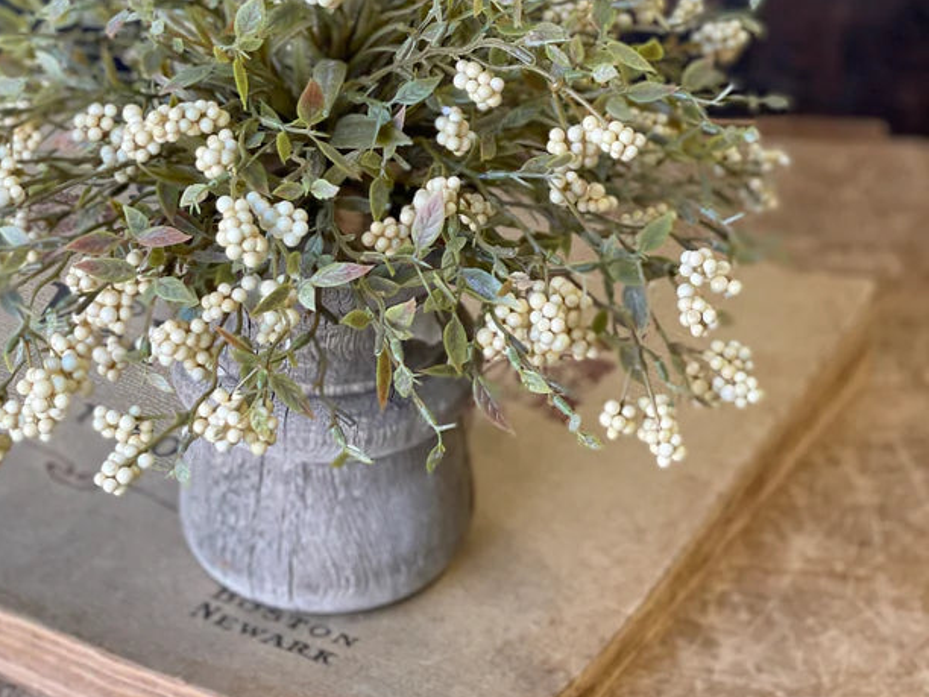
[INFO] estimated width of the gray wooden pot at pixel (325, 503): 7.8 centimetres
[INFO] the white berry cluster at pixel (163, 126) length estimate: 3.3 centimetres
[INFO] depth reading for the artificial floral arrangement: 63.2 centimetres
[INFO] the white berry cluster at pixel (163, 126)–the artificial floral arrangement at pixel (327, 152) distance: 4.5 centimetres
